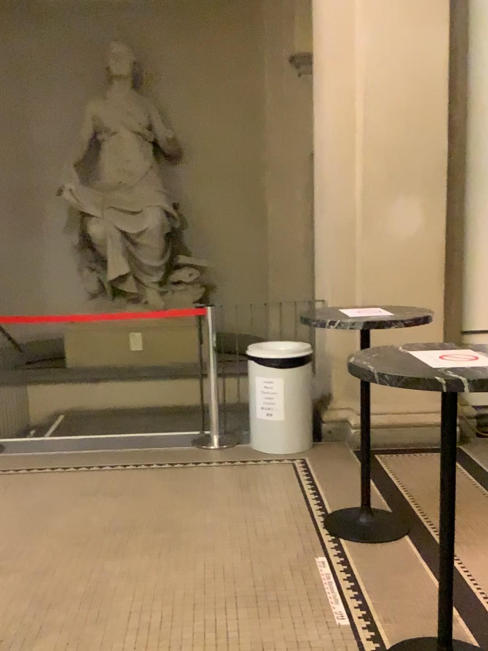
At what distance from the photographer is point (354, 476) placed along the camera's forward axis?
451 centimetres

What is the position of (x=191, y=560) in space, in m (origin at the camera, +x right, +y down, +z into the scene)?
(-0.25, 1.11, 3.47)

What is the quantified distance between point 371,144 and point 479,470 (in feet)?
7.19

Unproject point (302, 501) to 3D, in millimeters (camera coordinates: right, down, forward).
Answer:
(330, 992, 4161)

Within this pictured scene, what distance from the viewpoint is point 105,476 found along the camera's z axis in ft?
15.3

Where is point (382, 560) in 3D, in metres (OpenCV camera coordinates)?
(0.64, 1.08, 3.41)

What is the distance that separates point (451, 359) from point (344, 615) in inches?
48.4

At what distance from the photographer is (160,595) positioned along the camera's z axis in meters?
3.13

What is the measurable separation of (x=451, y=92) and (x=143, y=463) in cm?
321

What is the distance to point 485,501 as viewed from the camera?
4.09 meters

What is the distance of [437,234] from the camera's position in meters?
5.06

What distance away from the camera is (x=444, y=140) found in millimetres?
5007

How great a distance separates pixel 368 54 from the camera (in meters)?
4.87

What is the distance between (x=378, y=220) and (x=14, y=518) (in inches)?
118

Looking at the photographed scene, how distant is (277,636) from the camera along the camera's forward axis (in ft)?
9.16

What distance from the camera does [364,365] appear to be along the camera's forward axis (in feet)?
7.46
